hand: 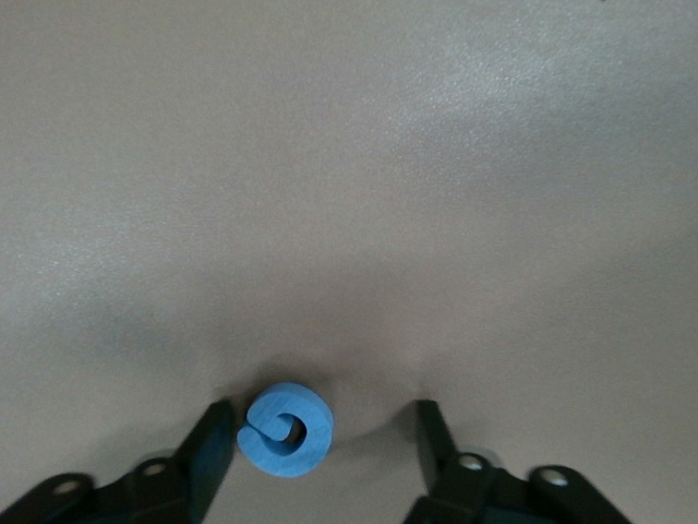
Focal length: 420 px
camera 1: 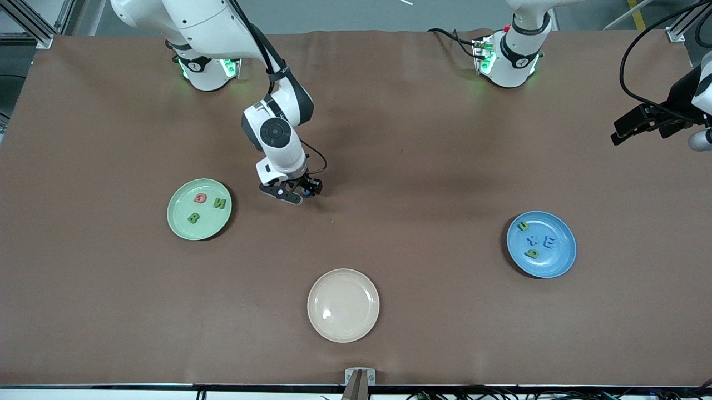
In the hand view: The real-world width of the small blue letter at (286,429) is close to 30 millimeters.
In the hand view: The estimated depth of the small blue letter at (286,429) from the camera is 146 millimeters.
